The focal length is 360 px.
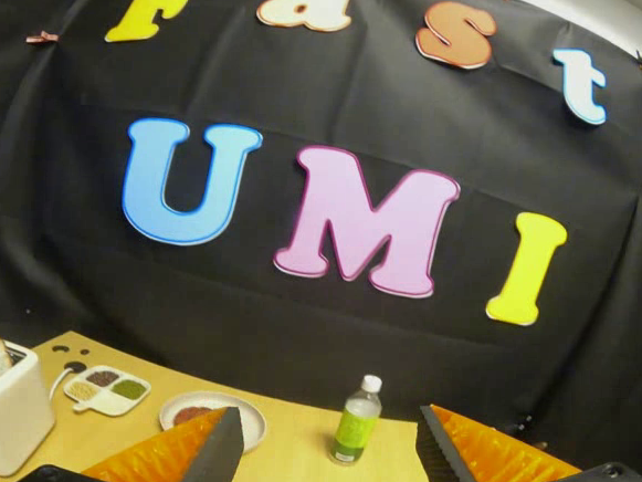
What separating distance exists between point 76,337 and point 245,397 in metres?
0.490

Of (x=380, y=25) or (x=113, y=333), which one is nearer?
(x=380, y=25)

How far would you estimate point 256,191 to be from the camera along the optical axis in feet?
2.437

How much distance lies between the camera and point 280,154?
73.4cm

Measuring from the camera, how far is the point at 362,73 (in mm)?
714

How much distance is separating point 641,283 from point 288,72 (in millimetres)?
1073

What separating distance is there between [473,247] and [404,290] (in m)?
0.184

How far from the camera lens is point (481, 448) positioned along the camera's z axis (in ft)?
0.302

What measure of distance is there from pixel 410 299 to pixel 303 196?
1.094 feet

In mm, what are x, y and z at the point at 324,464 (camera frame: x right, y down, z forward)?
(1, 442, 515)

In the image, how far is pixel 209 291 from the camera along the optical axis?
76.6 cm

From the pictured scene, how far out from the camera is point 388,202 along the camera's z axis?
72.9 cm

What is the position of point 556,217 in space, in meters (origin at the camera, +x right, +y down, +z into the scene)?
(0.543, -0.075, 0.715)

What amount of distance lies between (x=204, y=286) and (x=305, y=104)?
1.644 ft

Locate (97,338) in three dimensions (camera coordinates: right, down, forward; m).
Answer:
(-0.602, 0.283, 0.803)

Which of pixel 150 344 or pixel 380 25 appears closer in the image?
pixel 380 25

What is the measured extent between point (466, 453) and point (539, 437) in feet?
3.292

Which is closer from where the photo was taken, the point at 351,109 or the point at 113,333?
the point at 351,109

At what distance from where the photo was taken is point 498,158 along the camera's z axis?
0.714 meters

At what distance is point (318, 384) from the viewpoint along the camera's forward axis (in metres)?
0.766

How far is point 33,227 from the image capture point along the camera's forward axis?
0.784 m
